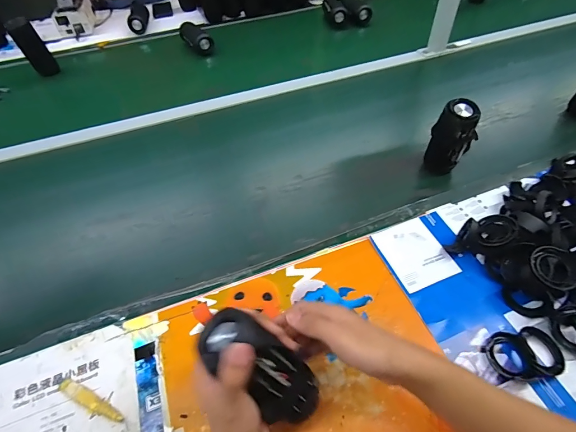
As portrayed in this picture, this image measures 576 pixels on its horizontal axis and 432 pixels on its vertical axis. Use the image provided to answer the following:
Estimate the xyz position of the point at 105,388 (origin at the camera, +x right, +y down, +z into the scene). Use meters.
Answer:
(-0.244, 0.230, 0.464)

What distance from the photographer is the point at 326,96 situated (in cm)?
120.8

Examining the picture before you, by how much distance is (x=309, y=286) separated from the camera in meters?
0.542

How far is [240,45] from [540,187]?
4.012 ft

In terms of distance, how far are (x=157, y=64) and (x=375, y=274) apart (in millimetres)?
1260

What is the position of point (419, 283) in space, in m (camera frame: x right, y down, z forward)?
(0.210, 0.107, 0.538)

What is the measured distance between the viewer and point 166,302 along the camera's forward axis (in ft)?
1.766

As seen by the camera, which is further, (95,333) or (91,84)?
(91,84)

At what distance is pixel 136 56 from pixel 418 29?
3.486 feet

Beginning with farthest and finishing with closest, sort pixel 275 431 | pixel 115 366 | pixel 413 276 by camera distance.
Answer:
pixel 413 276 → pixel 115 366 → pixel 275 431

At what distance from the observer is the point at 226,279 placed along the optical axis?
1.850ft

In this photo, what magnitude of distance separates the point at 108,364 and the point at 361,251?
0.416 metres

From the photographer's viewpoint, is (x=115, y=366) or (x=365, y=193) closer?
(x=115, y=366)

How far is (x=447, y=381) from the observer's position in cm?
34.6

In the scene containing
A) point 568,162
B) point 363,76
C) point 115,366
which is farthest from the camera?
point 363,76

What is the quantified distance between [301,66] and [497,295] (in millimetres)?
1221

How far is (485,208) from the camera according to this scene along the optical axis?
62.4 centimetres

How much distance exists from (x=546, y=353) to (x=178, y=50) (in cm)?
146.9

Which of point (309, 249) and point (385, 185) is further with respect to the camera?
point (385, 185)

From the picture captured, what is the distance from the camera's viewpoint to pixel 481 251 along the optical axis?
55.5 cm

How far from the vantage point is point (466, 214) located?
0.614m

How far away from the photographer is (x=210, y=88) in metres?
1.478

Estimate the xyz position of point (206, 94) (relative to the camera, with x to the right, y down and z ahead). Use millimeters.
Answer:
(-359, -538, 1486)
